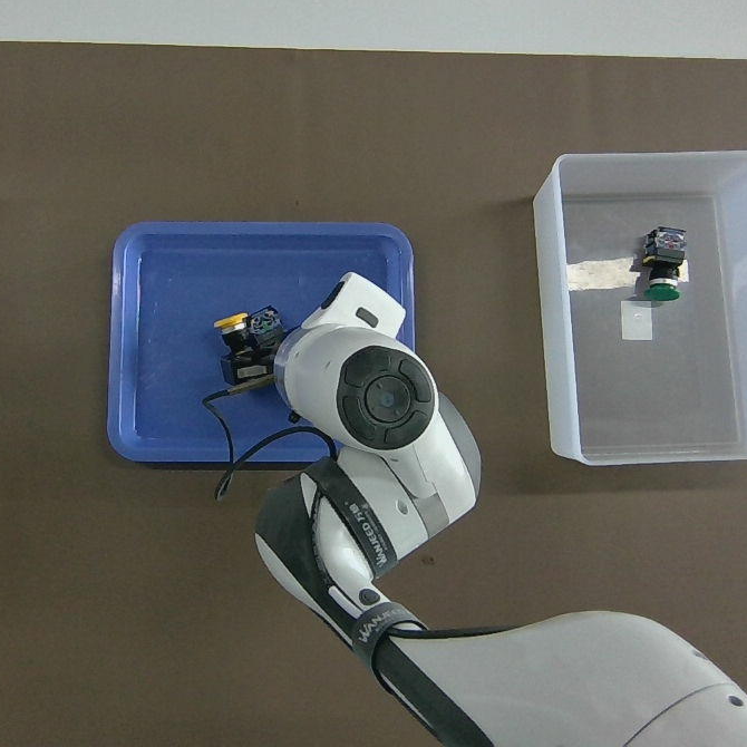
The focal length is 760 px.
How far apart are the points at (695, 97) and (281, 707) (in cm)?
86.1
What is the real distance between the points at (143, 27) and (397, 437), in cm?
66.0
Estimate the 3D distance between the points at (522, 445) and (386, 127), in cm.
40.9
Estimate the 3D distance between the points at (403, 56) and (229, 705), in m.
0.775
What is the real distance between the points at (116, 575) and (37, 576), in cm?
8.7
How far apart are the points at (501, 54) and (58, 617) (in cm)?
83.8
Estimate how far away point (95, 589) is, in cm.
84.5
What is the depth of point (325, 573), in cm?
53.5
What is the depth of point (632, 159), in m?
0.890
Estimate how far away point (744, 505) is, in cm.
86.0
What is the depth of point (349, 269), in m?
0.891
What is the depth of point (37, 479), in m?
0.856
